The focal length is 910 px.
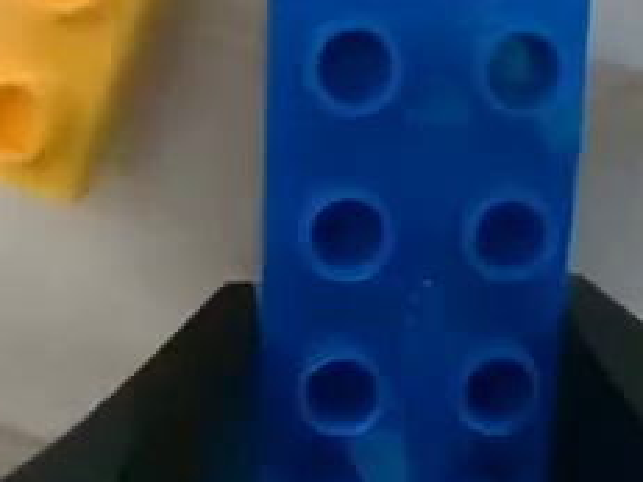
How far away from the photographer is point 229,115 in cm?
11.6

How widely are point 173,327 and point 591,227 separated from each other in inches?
2.25

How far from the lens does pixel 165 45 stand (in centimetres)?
11.4

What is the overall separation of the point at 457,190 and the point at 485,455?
2.7 cm

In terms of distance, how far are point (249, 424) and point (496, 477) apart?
0.025 metres

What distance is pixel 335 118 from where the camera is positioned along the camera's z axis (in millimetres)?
84

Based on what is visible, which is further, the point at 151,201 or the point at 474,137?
the point at 151,201

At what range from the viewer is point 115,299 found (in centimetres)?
12.4

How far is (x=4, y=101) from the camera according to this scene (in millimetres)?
96

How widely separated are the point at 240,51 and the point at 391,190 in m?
0.037

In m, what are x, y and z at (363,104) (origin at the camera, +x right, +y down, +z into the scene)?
(0.004, -0.013, 0.084)

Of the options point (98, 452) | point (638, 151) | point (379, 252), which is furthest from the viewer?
point (638, 151)

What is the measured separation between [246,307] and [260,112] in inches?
1.17

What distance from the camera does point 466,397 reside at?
9.1 centimetres

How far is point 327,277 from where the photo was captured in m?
0.088

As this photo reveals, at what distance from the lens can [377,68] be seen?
84 millimetres

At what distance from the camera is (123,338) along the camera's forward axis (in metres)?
0.126

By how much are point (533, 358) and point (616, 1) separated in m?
0.048

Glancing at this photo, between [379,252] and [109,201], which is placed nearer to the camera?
[379,252]

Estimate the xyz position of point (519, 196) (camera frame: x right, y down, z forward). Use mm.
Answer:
(19, -4, 86)

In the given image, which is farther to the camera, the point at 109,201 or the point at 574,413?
the point at 109,201

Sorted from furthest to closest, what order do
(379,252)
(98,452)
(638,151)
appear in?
(638,151) > (379,252) > (98,452)

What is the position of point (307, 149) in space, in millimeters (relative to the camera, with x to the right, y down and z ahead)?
(-1, -9, 85)
